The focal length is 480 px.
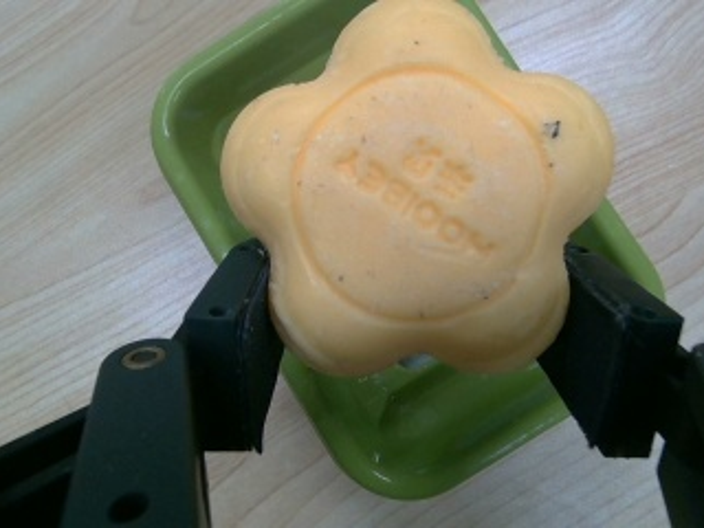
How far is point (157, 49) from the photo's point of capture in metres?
0.16

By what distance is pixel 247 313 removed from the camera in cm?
7.3

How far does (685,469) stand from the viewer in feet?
0.22

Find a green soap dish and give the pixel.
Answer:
[212, 163]

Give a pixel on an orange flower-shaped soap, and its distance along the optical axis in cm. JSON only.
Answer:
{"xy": [419, 188], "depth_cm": 6.7}

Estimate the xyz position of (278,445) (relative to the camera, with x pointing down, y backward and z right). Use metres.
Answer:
(0.058, -0.153, -0.024)

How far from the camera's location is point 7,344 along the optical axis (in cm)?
16.4

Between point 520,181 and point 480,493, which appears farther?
point 480,493

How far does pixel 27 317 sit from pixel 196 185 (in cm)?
9.4

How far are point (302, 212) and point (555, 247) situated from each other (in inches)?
1.51

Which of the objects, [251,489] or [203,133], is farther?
[251,489]

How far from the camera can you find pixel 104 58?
0.17 meters

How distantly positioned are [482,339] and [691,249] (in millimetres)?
115

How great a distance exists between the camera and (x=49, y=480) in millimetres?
64

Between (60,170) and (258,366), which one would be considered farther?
(60,170)

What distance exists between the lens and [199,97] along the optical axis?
122mm

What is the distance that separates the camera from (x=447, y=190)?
0.07 meters

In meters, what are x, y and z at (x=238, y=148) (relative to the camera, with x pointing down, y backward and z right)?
(-0.018, -0.075, -0.018)

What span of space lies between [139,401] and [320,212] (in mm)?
35
